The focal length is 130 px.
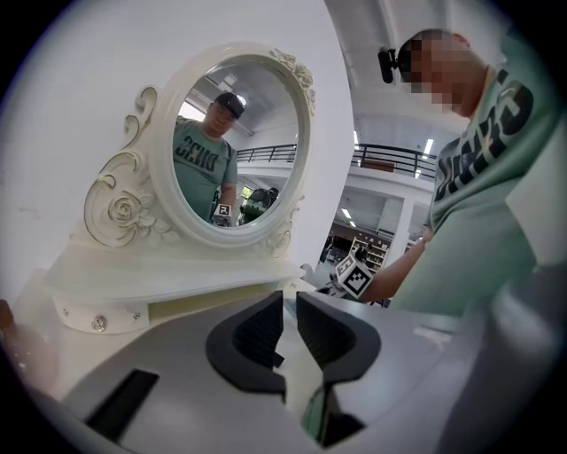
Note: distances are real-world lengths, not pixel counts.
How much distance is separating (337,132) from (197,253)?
40.06 inches

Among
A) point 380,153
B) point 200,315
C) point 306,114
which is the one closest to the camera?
point 200,315

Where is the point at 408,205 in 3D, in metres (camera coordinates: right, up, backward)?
(2.549, 0.439, -2.170)

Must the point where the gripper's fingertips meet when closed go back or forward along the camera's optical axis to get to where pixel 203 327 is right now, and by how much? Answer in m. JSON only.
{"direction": "back", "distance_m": 0.055}

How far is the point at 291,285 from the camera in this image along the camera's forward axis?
0.53 m

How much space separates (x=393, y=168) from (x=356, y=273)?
3727 millimetres

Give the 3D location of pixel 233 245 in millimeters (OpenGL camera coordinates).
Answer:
(-157, -57, -388)

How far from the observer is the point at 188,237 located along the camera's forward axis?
0.933ft

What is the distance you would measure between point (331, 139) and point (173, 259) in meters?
0.93

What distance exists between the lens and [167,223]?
240 millimetres

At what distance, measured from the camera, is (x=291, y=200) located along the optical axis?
0.55m

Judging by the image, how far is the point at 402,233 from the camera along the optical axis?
85.08 inches

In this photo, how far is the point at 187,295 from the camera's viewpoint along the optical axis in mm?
199

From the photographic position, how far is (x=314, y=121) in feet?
1.65

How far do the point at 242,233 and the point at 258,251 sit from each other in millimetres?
122

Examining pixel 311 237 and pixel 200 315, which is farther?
pixel 311 237

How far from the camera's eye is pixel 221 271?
1.084ft

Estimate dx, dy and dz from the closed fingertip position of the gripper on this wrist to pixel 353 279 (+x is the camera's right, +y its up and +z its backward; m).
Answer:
(0.150, -0.071, -0.171)

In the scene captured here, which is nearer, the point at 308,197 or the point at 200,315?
the point at 200,315

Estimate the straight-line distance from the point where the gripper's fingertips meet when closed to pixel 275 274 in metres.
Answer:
0.36

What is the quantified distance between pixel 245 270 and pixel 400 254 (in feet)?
9.78

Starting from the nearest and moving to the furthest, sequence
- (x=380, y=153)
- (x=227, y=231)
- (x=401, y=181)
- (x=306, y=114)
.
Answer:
(x=227, y=231), (x=306, y=114), (x=401, y=181), (x=380, y=153)

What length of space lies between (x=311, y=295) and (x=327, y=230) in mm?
1169

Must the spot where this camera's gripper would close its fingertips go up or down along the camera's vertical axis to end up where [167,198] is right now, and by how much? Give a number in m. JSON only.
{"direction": "up", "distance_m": 0.111}

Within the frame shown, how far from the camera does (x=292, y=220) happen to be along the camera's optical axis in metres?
0.61

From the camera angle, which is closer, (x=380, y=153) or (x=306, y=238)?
(x=306, y=238)

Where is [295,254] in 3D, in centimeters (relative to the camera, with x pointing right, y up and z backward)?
(5.9, -15.9, -76.2)
